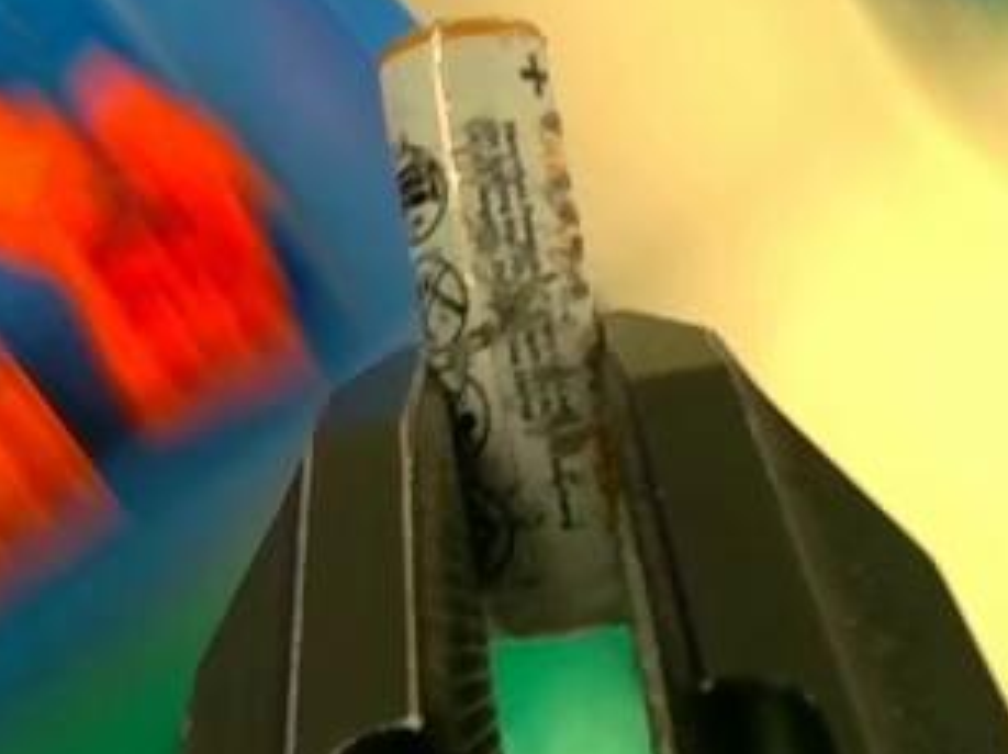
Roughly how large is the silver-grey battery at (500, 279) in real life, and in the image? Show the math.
Actual span ≈ 4.5 cm
Opposite edges: (454, 24), (564, 630)
Span in pixels = sqrt((564 - 454)^2 + (630 - 24)^2) = 616 px
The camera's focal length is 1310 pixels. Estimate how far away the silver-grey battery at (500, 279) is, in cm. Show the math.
Depth = focal length * actual span / span in pixels = 1310 * 4.5 / 616 = 9.6 cm
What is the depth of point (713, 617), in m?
0.065
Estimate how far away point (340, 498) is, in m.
0.077
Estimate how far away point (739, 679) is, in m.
0.063
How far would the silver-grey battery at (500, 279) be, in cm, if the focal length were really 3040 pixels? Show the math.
Depth = focal length * actual span / span in pixels = 3040 * 4.5 / 616 = 22.2 cm
